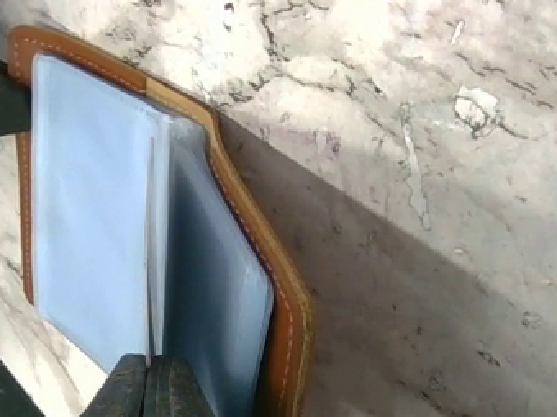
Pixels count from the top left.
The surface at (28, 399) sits 12.2 inches from the camera.
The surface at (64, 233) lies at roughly 8.2 inches from the camera.
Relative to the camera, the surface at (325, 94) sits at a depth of 5.8 inches.
